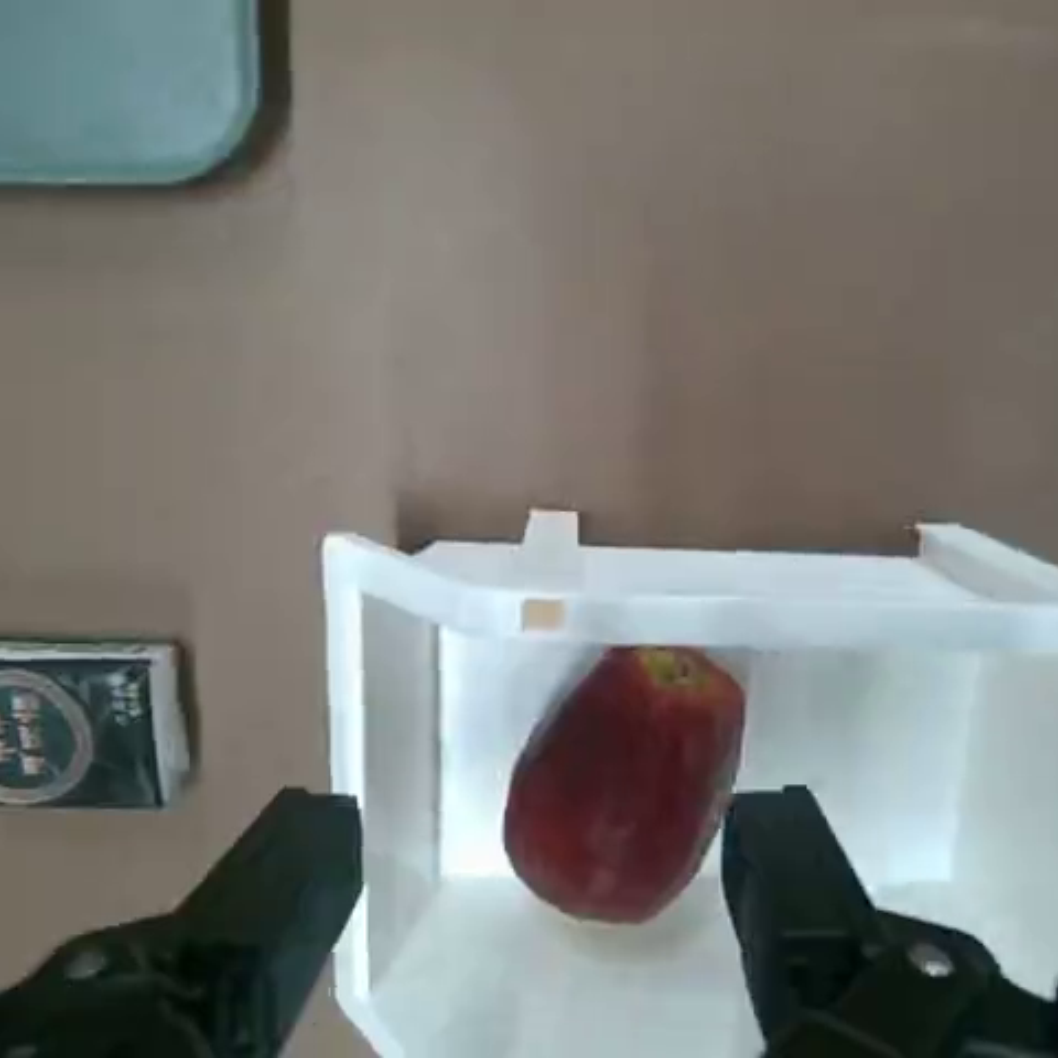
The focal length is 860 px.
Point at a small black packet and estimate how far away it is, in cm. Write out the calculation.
Location: (45, 724)
Edges: (52, 808), (56, 640)
Size in the image = sqrt((56 - 52)**2 + (808 - 640)**2) = 168 px
True size ~ 5.6 cm
Distance = focal length * true size / size in the image = 860 * 5.6 / 168 = 28.7 cm
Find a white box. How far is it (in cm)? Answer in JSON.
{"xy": [772, 578], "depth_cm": 26.1}
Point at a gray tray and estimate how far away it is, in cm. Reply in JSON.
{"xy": [69, 89], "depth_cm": 26.4}
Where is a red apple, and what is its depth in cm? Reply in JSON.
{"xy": [627, 779], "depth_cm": 24.8}
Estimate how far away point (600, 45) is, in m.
0.267
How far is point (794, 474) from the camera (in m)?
0.295
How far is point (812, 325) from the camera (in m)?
0.285
